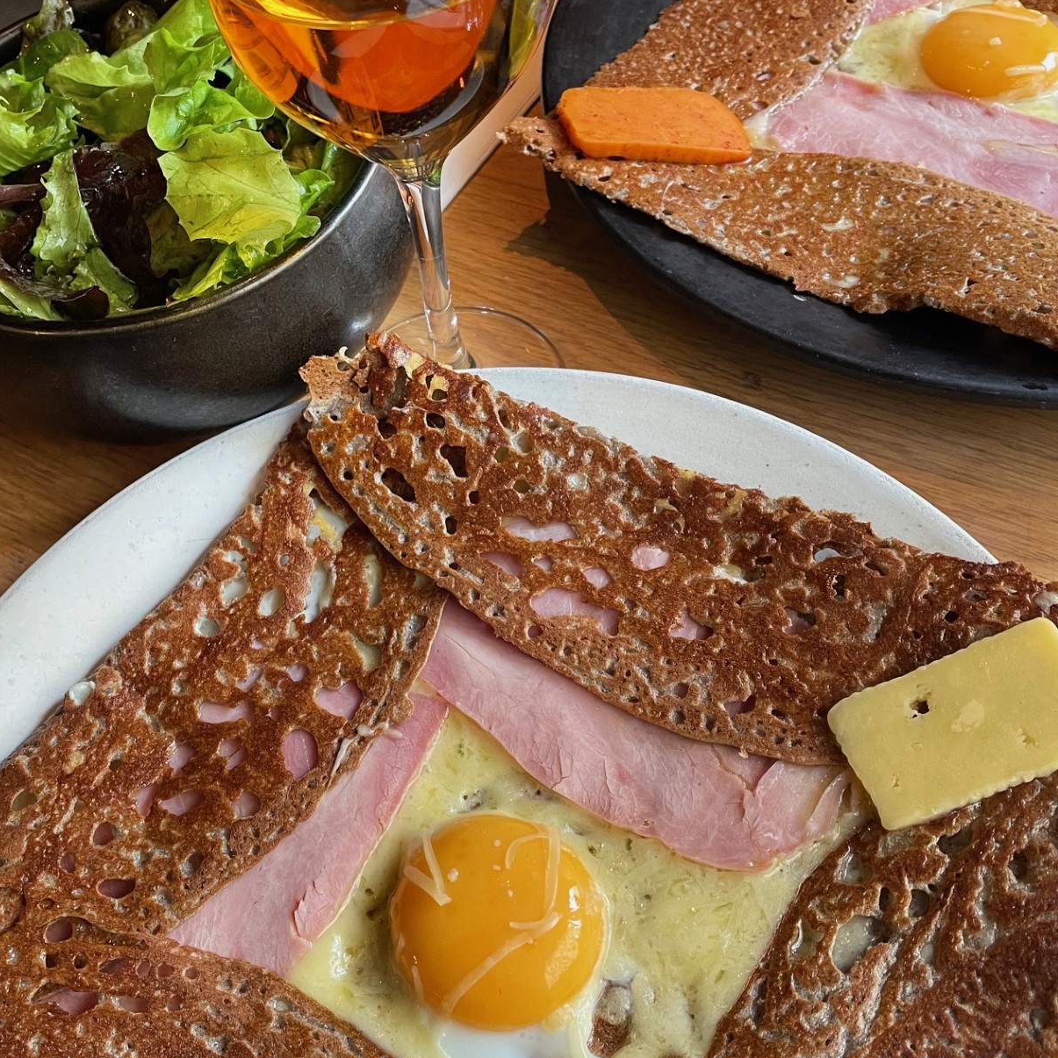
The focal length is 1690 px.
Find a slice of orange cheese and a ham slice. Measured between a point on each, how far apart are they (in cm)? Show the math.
Slice of orange cheese: pixel (652, 125), depth ≈ 42.9 cm
Ham slice: pixel (630, 755), depth ≈ 34.2 cm
Difference in the image plane ≈ 14.9 cm
Depth difference = 42.9 − 34.2 = 8.7 cm
Distance = √(difference in the image plane² + depth difference²) = √(14.9² + 8.7²) = 17.3 cm
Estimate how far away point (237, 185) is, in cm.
36.1
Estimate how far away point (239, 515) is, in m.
0.38
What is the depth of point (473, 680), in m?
0.35
